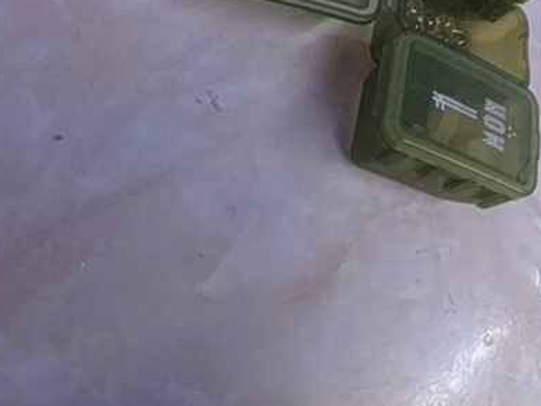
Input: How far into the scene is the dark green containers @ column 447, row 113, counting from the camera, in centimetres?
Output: 9.8 cm
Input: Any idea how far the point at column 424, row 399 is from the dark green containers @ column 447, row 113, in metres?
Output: 0.067 m
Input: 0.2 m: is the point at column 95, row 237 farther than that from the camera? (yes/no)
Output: no
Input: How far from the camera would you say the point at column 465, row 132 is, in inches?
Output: 3.8 in
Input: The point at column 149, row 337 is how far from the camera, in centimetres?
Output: 9.9 cm
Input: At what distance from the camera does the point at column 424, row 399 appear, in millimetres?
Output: 109 mm
